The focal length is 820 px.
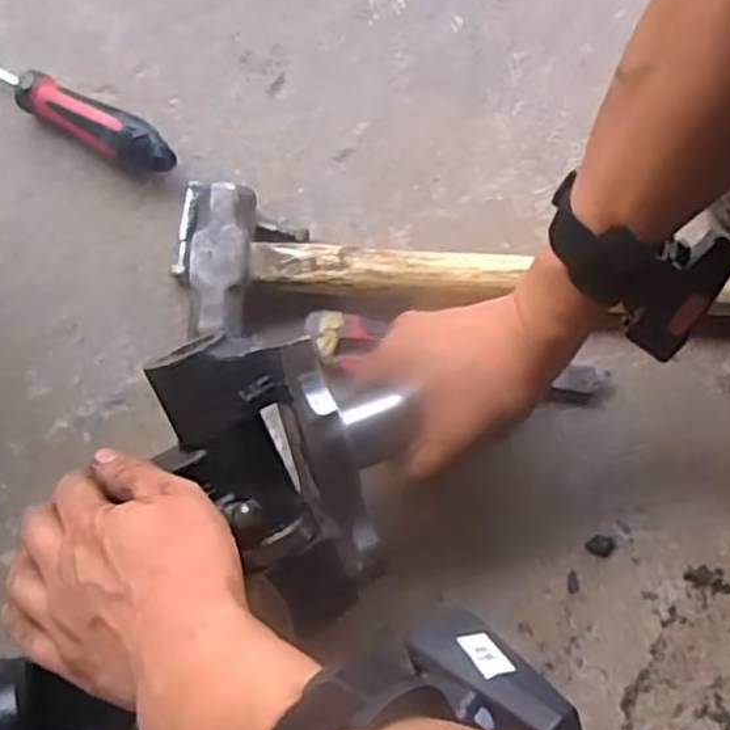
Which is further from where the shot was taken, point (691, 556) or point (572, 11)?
point (572, 11)

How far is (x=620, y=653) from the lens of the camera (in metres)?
0.488

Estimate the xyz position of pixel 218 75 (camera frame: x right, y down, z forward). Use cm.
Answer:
(-10.2, -20.2, 57.5)

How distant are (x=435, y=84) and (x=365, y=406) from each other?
0.254 meters

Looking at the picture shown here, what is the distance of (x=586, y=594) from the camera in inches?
19.48

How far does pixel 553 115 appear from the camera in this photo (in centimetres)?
56.1

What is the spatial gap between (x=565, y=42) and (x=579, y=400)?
0.254m

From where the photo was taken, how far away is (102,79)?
1.865 feet

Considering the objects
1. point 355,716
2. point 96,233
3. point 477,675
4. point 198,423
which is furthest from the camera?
point 96,233

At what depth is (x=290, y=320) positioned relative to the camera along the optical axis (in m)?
0.528

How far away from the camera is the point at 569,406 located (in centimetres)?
51.5

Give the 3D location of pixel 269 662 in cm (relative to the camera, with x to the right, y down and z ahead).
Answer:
(-3.3, 10.4, 28.6)

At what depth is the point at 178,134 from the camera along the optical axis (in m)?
0.560

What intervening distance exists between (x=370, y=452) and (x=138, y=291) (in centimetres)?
20.4

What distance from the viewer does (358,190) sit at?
552 mm

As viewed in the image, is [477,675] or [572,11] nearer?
[477,675]

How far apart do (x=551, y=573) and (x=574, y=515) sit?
0.038 metres

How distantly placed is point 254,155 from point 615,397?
287mm

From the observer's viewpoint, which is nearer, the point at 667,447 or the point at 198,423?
the point at 198,423

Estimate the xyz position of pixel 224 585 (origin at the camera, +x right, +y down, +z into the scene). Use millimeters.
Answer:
(-57, 90, 334)

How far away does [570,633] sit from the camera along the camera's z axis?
0.490m

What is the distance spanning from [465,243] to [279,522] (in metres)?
0.232

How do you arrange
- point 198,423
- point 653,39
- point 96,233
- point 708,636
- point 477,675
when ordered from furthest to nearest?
point 96,233 > point 708,636 > point 198,423 > point 653,39 > point 477,675
